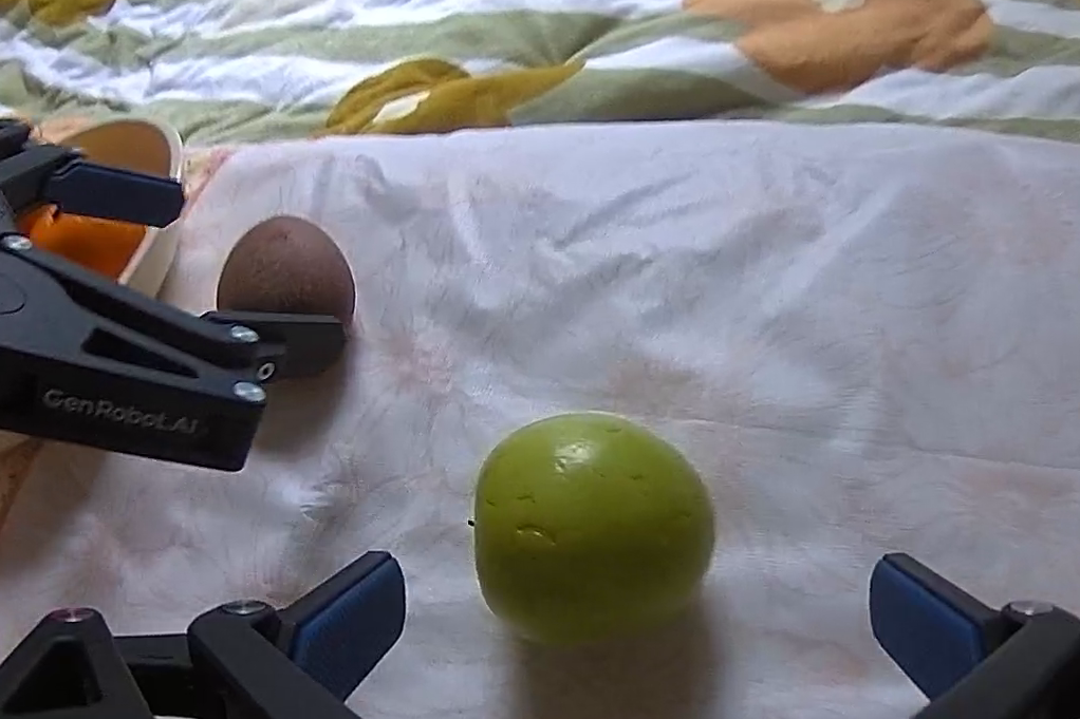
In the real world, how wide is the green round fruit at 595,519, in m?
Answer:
0.052 metres
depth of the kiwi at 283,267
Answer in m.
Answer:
0.236 metres
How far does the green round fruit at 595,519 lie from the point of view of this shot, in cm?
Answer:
16.0 centimetres
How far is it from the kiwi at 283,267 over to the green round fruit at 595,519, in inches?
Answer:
5.7 inches
